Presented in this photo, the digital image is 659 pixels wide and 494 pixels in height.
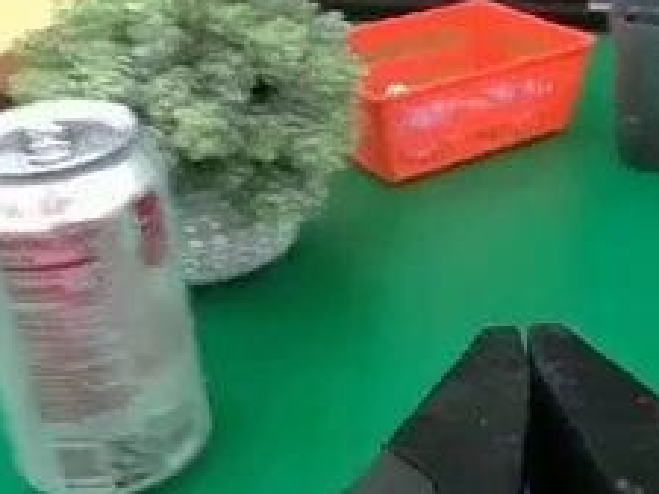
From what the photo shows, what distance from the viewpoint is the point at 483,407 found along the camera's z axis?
83 millimetres

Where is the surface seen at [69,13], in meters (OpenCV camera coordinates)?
(-0.103, -0.094, 0.385)

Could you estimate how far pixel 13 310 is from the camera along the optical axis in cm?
28.4

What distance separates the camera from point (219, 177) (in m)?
0.38

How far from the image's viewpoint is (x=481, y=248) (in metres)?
0.45

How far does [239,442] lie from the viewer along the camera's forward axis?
0.35m

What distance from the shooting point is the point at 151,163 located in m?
0.29

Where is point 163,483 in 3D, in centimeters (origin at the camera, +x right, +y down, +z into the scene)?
(-5.6, 8.1, 33.4)

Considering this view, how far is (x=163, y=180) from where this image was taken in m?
0.30

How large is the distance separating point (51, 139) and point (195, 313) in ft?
0.49

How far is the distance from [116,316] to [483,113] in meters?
0.29

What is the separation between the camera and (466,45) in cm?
61.6

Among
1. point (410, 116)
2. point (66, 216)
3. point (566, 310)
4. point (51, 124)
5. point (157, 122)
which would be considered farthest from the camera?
point (410, 116)

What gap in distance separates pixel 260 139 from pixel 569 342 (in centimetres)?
27.8

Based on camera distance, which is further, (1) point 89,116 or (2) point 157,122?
(2) point 157,122

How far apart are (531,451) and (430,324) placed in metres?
0.32

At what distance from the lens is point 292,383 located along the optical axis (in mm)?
375

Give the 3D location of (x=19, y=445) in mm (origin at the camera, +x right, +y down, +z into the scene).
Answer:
(-101, 65, 322)

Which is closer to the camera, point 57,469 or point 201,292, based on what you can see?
point 57,469

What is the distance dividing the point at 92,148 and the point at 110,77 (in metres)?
0.09

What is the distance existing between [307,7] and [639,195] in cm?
20.3

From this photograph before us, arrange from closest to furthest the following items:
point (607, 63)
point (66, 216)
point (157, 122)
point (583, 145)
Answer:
point (66, 216) → point (157, 122) → point (583, 145) → point (607, 63)

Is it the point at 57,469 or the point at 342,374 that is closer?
the point at 57,469
